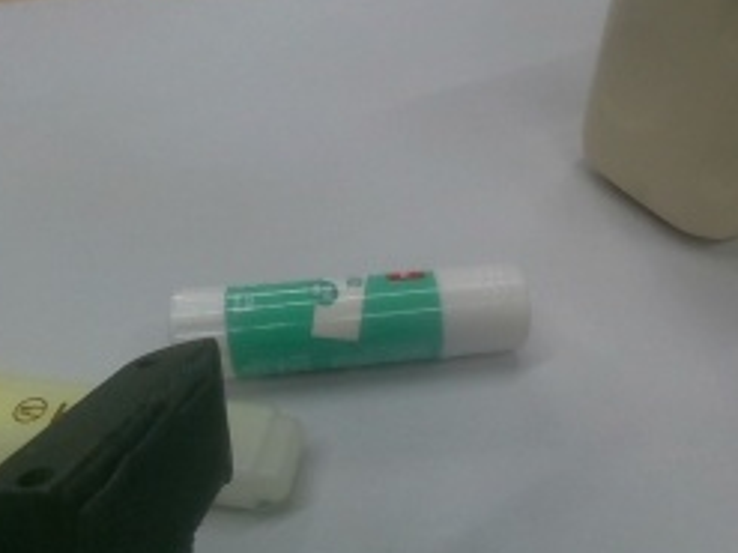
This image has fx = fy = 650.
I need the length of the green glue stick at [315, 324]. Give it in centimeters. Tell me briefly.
Measured along its longest side, the green glue stick at [315, 324] is about 9.5cm.
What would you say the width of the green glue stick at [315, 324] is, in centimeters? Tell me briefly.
The green glue stick at [315, 324] is roughly 2.4cm across.
